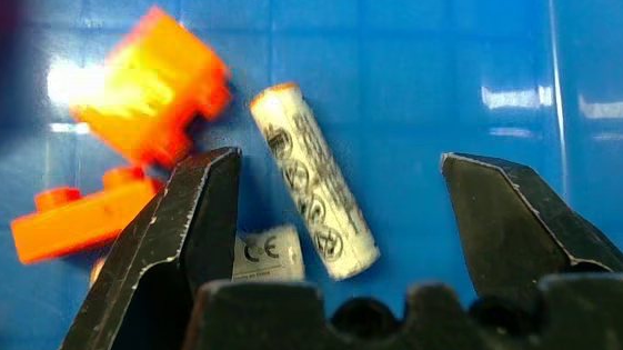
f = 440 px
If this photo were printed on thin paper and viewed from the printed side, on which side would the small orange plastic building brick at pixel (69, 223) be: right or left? left
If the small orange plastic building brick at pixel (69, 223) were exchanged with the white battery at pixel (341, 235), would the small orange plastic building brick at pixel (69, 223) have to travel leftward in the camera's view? no
